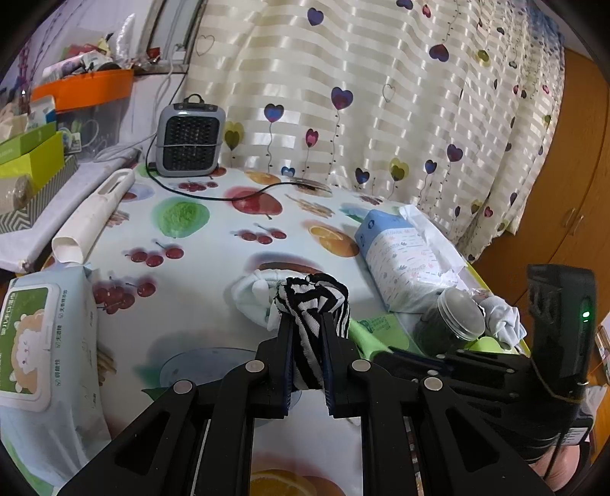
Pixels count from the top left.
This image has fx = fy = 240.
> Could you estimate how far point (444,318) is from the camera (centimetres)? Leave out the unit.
20
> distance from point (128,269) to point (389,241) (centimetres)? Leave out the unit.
30
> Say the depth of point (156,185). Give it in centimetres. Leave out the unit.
32
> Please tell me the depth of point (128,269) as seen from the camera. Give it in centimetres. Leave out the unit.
19
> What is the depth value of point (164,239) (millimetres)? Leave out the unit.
241
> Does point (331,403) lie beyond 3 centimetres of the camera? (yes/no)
Yes
